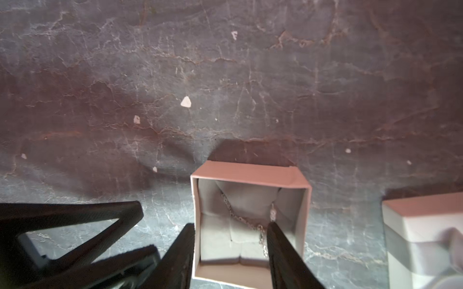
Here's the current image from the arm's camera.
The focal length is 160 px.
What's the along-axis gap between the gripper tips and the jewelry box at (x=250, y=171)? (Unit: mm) 32 millimeters
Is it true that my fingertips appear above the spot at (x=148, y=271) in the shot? yes
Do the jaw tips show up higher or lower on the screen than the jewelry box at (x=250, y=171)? lower
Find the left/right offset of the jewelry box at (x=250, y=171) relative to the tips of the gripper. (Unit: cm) 1.5 centimeters to the right
